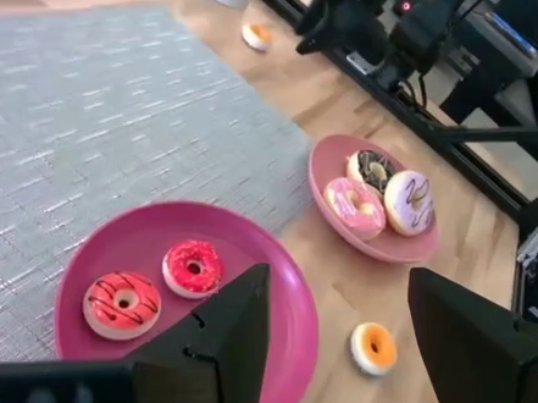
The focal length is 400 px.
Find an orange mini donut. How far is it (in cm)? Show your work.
Pixel: (372, 343)
Opposite edges: (373, 324), (373, 375)
Span in pixels = 375 - 324 = 51 px
Physical span ≈ 4.9 cm
Depth = focal length × physical span / span in pixels = 400 × 4.9 / 51 = 38.4 cm
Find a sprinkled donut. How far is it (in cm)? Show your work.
Pixel: (123, 305)
Opposite edges: (121, 272), (121, 340)
Span in pixels = 340 - 272 = 68 px
Physical span ≈ 4.8 cm
Depth = focal length × physical span / span in pixels = 400 × 4.8 / 68 = 28.2 cm
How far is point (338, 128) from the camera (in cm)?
61.7
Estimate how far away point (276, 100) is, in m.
0.584
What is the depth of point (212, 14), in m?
0.637
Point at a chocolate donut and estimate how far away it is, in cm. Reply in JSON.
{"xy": [370, 166], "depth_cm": 51.7}
